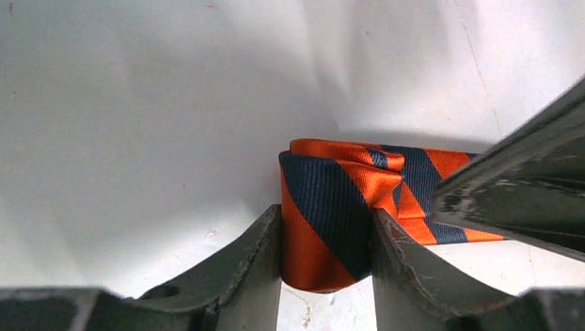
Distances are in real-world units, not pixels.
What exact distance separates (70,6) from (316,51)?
0.290ft

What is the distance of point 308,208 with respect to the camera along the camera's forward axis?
0.127 meters

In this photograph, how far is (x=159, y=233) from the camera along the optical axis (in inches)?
5.69

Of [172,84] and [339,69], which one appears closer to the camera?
[172,84]

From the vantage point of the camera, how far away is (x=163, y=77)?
0.144 meters

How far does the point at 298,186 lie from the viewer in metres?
0.128

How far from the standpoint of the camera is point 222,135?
0.504ft

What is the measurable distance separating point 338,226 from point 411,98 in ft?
0.322

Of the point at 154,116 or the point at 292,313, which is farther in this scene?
the point at 292,313

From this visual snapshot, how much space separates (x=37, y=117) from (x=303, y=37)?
0.098 m

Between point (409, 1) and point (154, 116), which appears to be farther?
point (409, 1)

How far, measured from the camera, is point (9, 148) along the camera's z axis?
12.5 centimetres

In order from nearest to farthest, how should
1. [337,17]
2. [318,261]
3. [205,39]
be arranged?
[318,261], [205,39], [337,17]

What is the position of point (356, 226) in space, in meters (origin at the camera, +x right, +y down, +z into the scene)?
(0.021, 0.020, 0.130)

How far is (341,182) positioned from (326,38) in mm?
76

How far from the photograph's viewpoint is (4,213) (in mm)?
125

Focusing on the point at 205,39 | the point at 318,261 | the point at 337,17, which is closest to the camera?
the point at 318,261

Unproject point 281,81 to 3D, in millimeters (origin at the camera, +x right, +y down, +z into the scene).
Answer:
(-4, -34, 164)

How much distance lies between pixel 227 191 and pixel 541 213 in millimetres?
116

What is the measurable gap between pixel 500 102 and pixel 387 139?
3.65 inches

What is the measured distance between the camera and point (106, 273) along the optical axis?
13.7cm

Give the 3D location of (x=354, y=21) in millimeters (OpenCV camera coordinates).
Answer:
(28, -65, 180)

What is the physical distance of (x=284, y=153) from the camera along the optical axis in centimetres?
13.6
